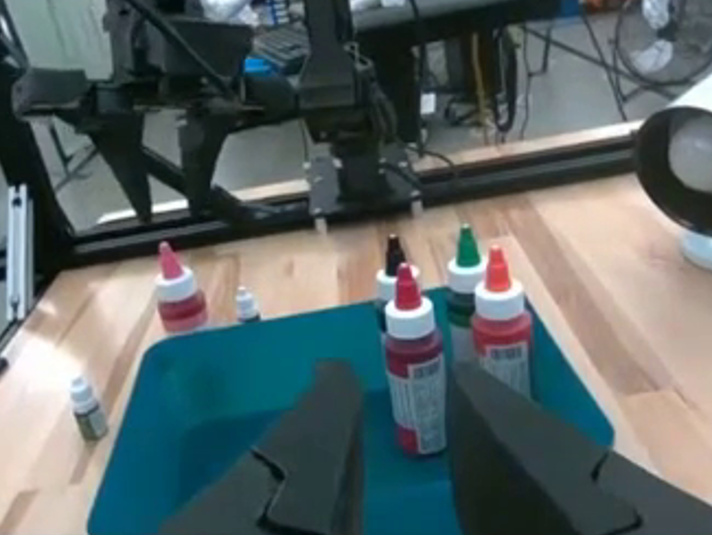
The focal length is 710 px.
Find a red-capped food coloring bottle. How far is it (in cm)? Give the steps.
Location: (412, 345)
Opposite edges: (386, 363), (442, 356)
Size in pixels = sqrt((442 - 386)^2 + (363 - 356)^2) = 56 px
Actual size: about 3.2 cm
Distance = focal length * actual size / size in pixels = 710 * 3.2 / 56 = 40.6 cm
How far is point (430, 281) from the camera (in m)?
0.643
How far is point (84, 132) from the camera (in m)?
0.460
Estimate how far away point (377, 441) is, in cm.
45.6
